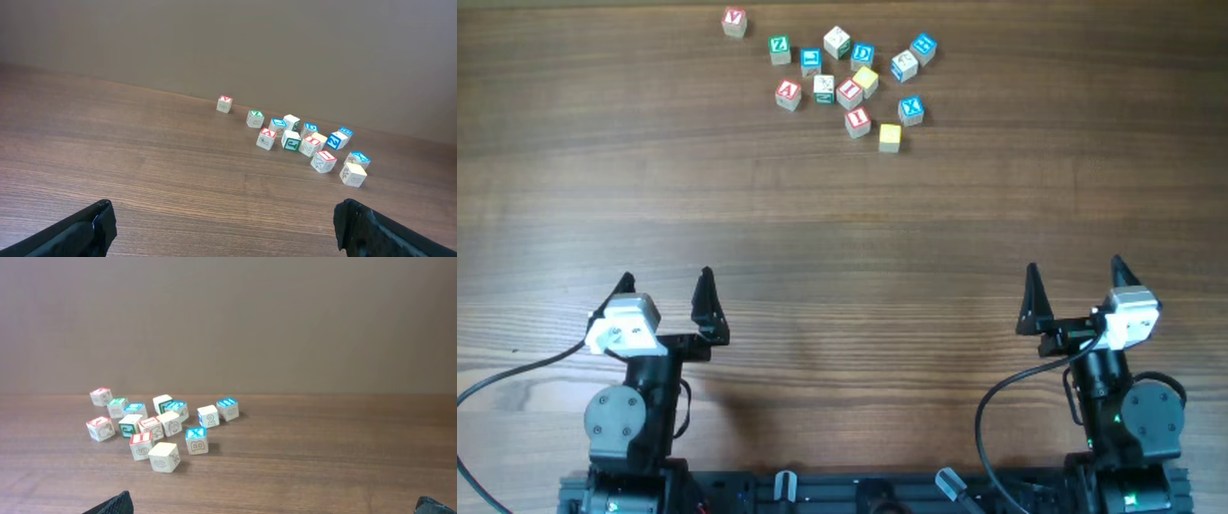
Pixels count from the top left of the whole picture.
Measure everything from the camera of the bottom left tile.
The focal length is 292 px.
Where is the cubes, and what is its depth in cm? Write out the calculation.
Location: (164, 456)
Endpoints: (149, 457), (179, 457)
Apparent size = 179 - 149 = 30 px
True size: about 4.1 cm
Distance = focal length * true size / apparent size = 292 * 4.1 / 30 = 39.9 cm
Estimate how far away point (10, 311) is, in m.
0.622
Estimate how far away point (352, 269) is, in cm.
51.1
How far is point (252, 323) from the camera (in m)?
0.574
